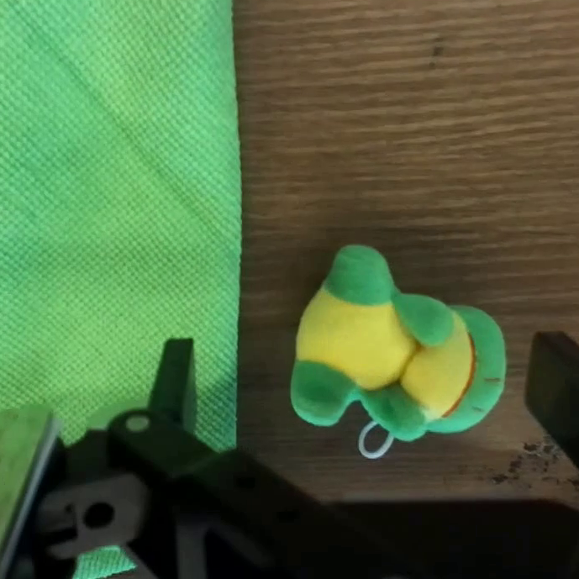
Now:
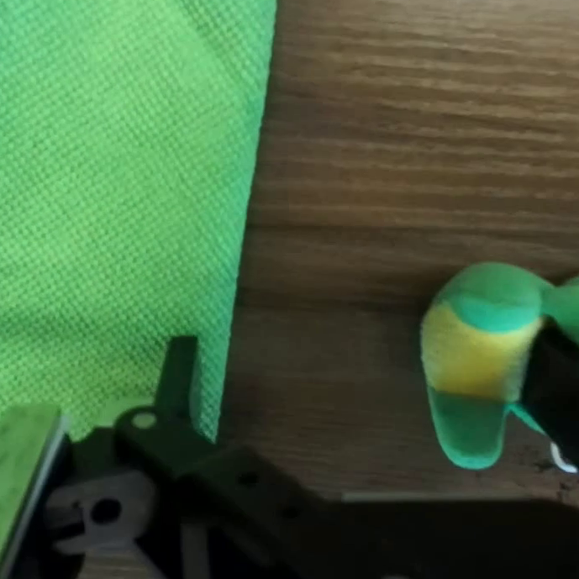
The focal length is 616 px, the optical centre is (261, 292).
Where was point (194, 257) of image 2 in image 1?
[202, 369]
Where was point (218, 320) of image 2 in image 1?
[227, 413]
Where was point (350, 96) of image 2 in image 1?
[308, 225]
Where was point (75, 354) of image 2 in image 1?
hidden
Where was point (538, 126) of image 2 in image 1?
[458, 229]
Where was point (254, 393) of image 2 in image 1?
[262, 454]
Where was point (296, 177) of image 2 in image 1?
[273, 290]
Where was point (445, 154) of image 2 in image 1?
[388, 258]
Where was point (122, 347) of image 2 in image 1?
hidden
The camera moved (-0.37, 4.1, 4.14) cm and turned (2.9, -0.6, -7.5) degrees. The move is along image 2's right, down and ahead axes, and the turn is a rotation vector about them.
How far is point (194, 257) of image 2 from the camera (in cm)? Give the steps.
Match in image 1: (202, 369)
Lens distortion: small
With the camera's turn undone = (202, 369) rotated by (-2.9, 0.6, 7.5) degrees = (196, 393)
Disparity in y = 393 − 257 = 136 px
Pixels from centre = 393 − 292 = 101 px
Depth = (focal length × move down − pixels from centre × move ahead) ÷ disparity = (616 × 4.1 − 101 × 4.14) ÷ 136 = (2525.6 − 418.14) ÷ 136 = 2107.46 ÷ 136 = 15.5 cm
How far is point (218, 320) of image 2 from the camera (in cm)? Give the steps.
Match in image 1: (227, 413)
Lens distortion: small
With the camera's turn undone = (227, 413) rotated by (-2.9, 0.6, 7.5) degrees = (215, 440)
Disparity in y = 440 − 320 = 120 px
Pixels from centre = 440 − 292 = 148 px
Depth = (focal length × move down − pixels from centre × move ahead) ÷ disparity = (616 × 4.1 − 148 × 4.14) ÷ 120 = (2525.6 − 612.72) ÷ 120 = 1912.88 ÷ 120 = 15.9 cm
